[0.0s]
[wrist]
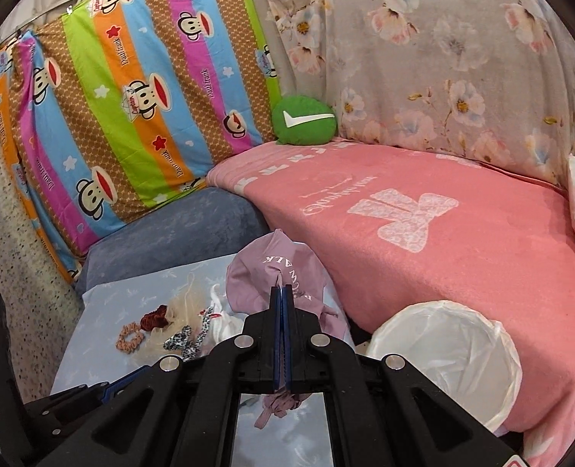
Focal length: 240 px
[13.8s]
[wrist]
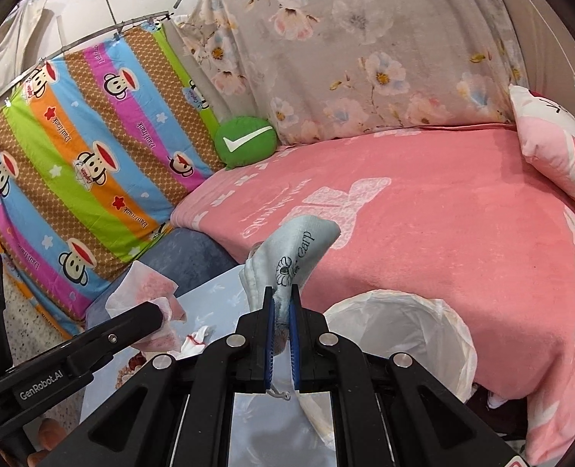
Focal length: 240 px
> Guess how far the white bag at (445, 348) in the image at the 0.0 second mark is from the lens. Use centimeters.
about 33.8 cm
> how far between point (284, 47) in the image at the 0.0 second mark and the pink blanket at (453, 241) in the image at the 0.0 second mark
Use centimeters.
about 121.6 cm
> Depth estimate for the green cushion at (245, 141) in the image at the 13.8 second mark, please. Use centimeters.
about 121.3 cm
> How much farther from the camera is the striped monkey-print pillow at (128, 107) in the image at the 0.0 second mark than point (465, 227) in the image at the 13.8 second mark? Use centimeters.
36.7 cm
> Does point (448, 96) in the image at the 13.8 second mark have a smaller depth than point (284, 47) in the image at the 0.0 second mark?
yes
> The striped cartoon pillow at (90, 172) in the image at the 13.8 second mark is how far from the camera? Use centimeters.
about 76.0 cm
